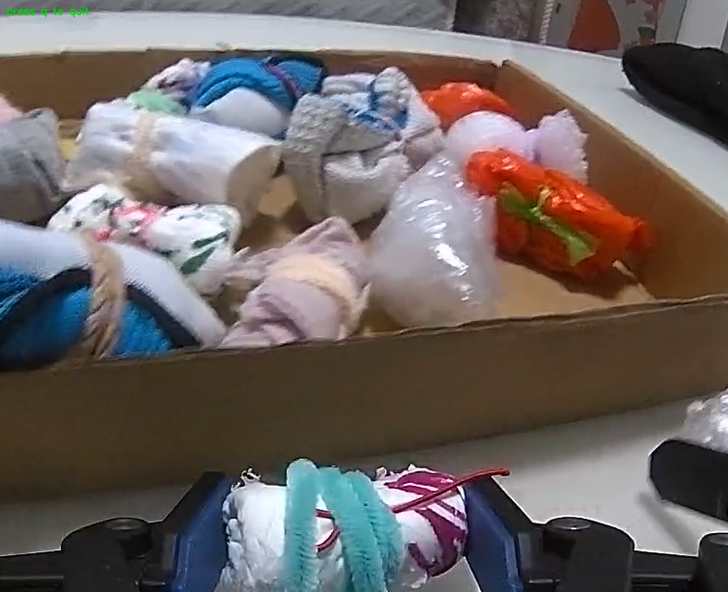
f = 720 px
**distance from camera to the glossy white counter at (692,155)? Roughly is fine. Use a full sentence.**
Looking through the camera, the glossy white counter at (692,155) is about 48 cm away.

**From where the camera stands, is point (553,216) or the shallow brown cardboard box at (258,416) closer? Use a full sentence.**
Looking at point (553,216) and the shallow brown cardboard box at (258,416), what sits nearer the lens is the shallow brown cardboard box at (258,416).

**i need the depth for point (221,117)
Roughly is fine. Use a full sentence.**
Point (221,117) has a depth from the camera of 29 cm.

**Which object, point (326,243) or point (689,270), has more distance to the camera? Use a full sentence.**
Given point (326,243) and point (689,270), the farther one from the lens is point (689,270).

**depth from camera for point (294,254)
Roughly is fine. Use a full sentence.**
From where the picture was taken, point (294,254) is about 21 cm away.

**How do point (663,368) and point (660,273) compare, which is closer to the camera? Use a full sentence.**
When point (663,368) and point (660,273) are compared by distance to the camera, the closer is point (663,368).

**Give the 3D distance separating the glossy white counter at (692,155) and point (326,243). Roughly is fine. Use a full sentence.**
Measured point to point, the glossy white counter at (692,155) and point (326,243) are 37 cm apart.

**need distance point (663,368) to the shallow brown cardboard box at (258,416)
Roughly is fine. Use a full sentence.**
Point (663,368) and the shallow brown cardboard box at (258,416) sit about 13 cm from each other.

